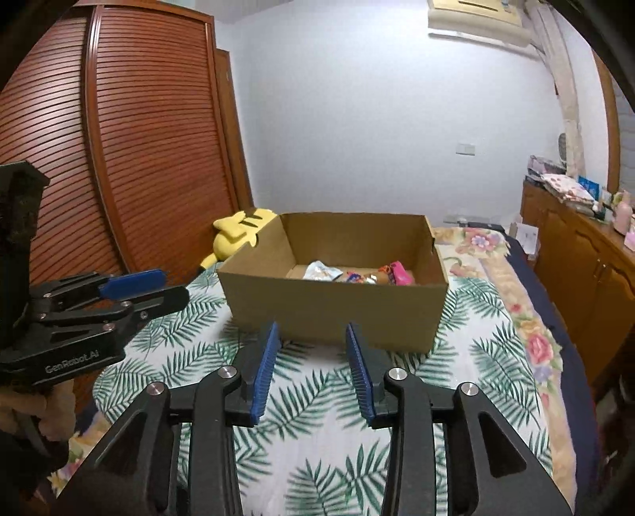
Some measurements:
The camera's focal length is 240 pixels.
- which farther the point at 328,106 vs the point at 404,237: The point at 328,106
- depth order the point at 298,257 vs the point at 428,341 - farther: The point at 298,257
- lens-to-point at 493,347 distance: 28 cm
- camera distance the point at 390,158 minus the point at 395,286: 153 cm
- est. distance the point at 428,341 to the point at 404,237: 23 cm
- 3D dist the point at 395,286 to the point at 390,158: 185 cm
